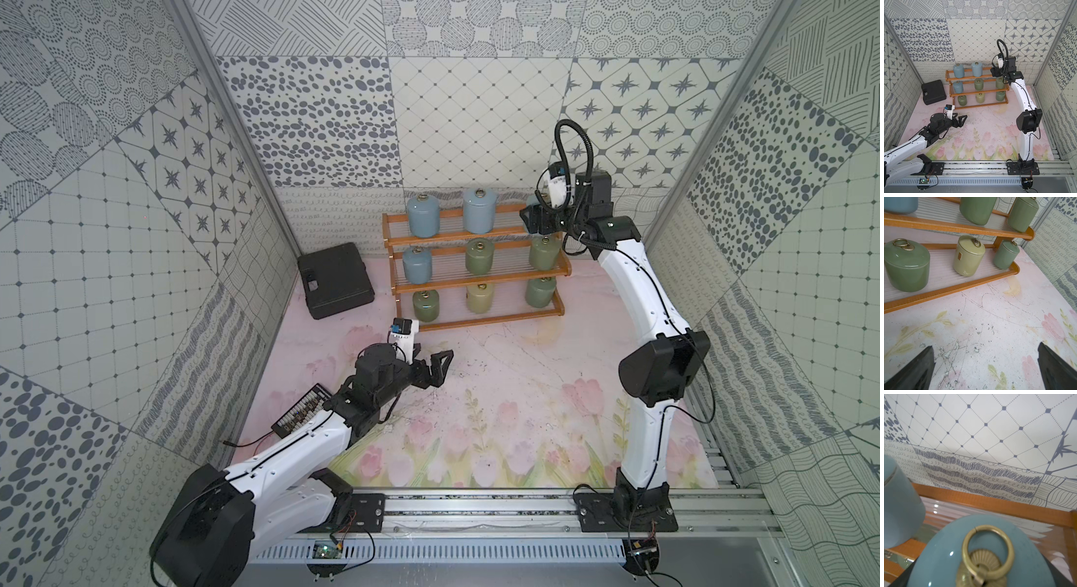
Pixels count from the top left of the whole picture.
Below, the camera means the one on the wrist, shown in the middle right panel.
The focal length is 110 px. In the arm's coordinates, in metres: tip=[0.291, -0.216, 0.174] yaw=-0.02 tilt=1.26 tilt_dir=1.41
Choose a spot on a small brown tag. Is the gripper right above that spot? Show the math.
Small brown tag: pixel (959, 256)
Going straight down, the gripper lands at: (952, 378)
Offset right in the picture ≈ -0.050 m, ignoring height (the point only appears right of the landing spot because of the viewpoint)
Offset up in the picture ≈ 0.241 m
Picture right, in the arm's axes = (cos(yaw), sin(yaw)) = (cos(-0.02), sin(-0.02)) = (1.000, -0.020)
Picture up, in the arm's axes = (-sin(yaw), cos(yaw)) = (0.020, 1.000)
Move = offset right × picture right + offset up × picture up = -0.050 × (1.000, -0.020) + 0.241 × (0.020, 1.000) = (-0.045, 0.242) m
Target = tip + move = (0.291, -0.216) + (-0.045, 0.242) = (0.246, 0.026) m
Length of the move = √((-0.045)² + 0.242²) = 0.246 m
Lined up (within 0.02 m)? 0.246 ≥ 0.02, so no
